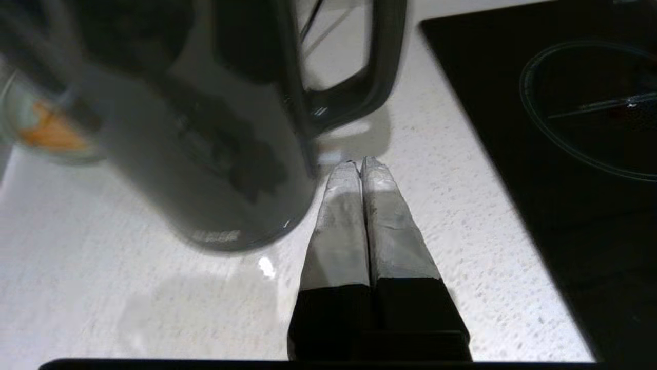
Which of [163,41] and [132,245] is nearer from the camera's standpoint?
[163,41]

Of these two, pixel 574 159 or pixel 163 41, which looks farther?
pixel 574 159

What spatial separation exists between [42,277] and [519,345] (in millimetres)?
380

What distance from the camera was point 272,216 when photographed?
254 millimetres

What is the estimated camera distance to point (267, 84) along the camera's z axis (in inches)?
6.30

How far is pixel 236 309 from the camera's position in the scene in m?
0.26

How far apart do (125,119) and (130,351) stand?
19.1 cm

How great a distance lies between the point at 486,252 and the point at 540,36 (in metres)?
0.30

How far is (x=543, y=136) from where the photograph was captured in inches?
13.11

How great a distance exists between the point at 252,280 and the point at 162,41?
198 millimetres

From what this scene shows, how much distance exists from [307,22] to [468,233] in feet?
1.07

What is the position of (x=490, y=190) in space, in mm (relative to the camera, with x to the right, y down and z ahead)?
(149, 1, 307)

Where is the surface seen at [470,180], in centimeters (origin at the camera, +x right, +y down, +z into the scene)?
(13.3, -0.8, 31.4)

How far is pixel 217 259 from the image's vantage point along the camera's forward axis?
0.28 meters

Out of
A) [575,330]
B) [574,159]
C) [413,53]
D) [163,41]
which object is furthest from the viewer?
[413,53]

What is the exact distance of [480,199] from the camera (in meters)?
0.30

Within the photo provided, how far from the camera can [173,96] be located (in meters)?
0.14

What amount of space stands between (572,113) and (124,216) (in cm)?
45.5

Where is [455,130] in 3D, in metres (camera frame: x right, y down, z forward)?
(0.130, -0.060, 0.344)

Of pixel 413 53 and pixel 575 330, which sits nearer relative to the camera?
pixel 575 330

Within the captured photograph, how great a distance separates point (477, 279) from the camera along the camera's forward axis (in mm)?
267

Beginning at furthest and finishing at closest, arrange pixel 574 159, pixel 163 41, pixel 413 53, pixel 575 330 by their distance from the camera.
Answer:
pixel 413 53, pixel 574 159, pixel 575 330, pixel 163 41

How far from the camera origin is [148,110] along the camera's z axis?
0.455ft
